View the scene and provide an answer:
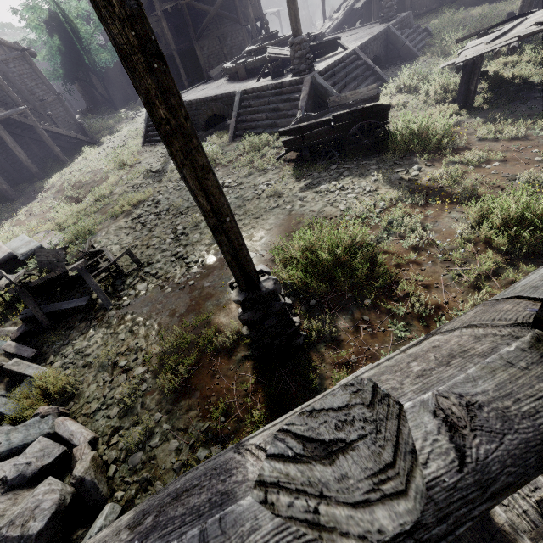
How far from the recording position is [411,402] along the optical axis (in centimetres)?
84

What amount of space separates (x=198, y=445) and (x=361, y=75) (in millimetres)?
14539

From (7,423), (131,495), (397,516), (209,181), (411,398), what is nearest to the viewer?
(397,516)

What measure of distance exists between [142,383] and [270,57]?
14284 mm

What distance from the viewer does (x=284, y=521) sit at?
71 centimetres

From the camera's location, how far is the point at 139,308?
5719 mm

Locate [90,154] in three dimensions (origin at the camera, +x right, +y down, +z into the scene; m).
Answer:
(-13.22, -8.51, 19.81)

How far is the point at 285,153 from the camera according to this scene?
922 centimetres

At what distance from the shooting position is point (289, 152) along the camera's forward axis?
29.9ft

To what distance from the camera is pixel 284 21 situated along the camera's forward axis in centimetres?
6059

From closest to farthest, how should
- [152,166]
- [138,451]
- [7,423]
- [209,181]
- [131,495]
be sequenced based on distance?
[209,181] → [131,495] → [138,451] → [7,423] → [152,166]

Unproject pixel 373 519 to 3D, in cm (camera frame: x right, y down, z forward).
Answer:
(27, 65, 72)

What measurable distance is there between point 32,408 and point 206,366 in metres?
3.09

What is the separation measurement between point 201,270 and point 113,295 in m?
2.17

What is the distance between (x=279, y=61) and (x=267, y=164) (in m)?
6.35

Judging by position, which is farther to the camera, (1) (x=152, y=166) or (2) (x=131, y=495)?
(1) (x=152, y=166)

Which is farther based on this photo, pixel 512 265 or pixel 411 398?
pixel 512 265

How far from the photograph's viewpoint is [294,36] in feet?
34.1

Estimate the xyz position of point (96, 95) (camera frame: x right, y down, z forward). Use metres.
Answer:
(-24.48, -24.60, 37.94)

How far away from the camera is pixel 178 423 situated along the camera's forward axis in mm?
3713

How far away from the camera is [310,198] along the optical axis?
7.00m

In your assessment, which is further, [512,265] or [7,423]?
[7,423]

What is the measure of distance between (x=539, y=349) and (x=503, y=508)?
237 cm
